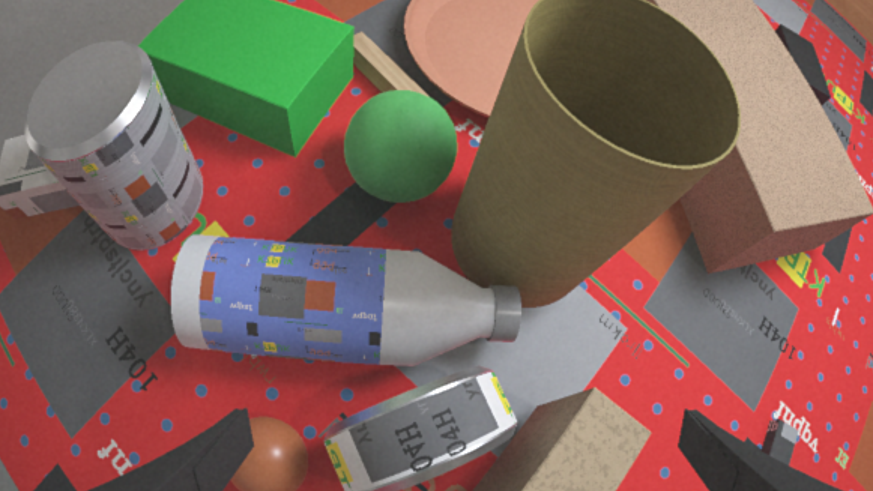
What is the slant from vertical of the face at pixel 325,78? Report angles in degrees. 0°
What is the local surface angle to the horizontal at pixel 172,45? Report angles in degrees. 0°
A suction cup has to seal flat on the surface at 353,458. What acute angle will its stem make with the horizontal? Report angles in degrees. 40°
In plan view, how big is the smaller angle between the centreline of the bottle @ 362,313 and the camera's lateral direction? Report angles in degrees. 1°
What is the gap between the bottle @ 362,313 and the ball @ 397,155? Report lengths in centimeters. 3.4 cm
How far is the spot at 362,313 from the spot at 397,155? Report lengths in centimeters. 8.6 cm
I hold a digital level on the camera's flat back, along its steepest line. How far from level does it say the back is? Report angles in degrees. 25°
